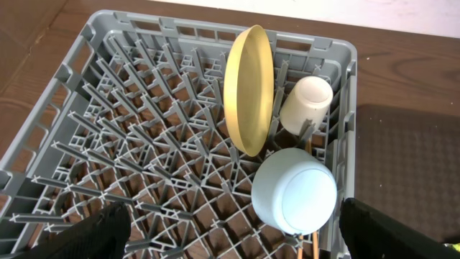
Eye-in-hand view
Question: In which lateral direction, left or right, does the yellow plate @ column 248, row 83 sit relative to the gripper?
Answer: right

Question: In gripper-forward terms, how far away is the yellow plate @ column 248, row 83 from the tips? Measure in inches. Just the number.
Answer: 11.7

